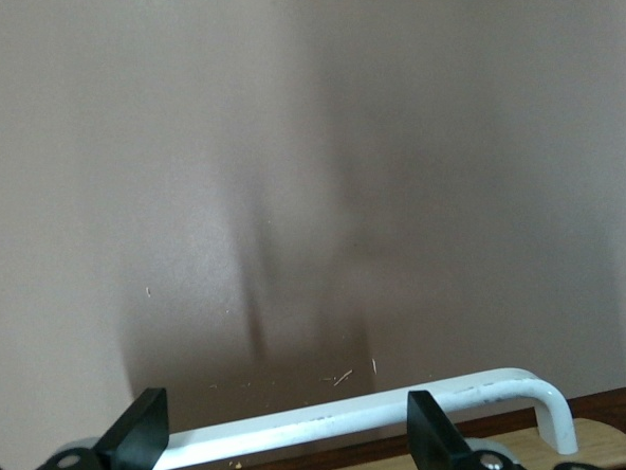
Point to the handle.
column 342, row 417
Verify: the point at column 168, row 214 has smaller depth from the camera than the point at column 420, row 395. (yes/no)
no
